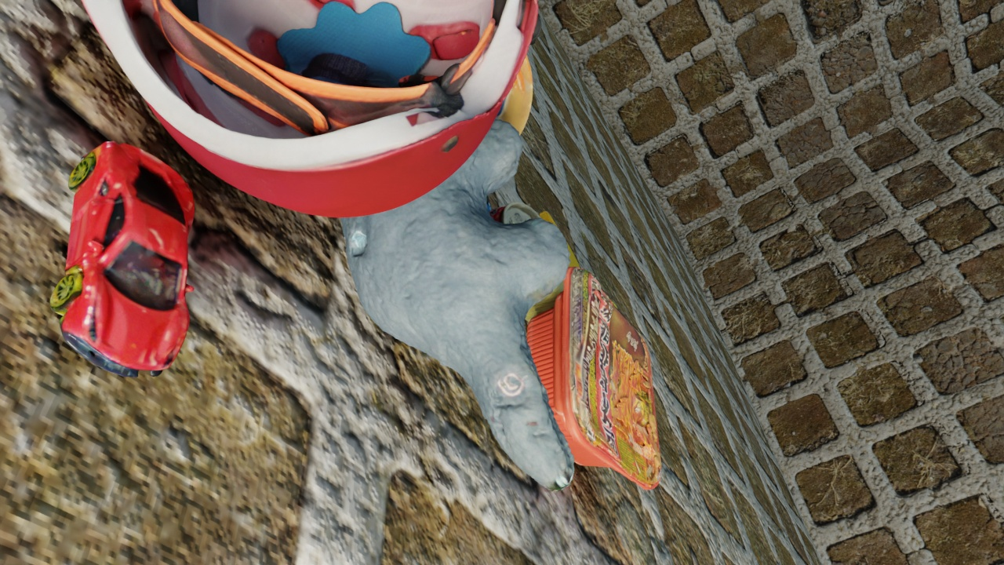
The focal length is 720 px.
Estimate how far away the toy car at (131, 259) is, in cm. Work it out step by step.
Edges: (143, 150), (108, 371)
Physical size ≈ 9.2 cm
Size in the image = √((143 − 108)² + (371 − 150)²) = 224 px
Depth = focal length × physical size ÷ size in the image = 720 × 9.2 ÷ 224 = 29.6 cm
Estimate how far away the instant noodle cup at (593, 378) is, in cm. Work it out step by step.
Edges: (569, 267), (652, 489)
Physical size ≈ 21.8 cm
Size in the image = √((652 − 569)² + (489 − 267)²) = 237 px
Depth = focal length × physical size ÷ size in the image = 720 × 21.8 ÷ 237 = 66.2 cm
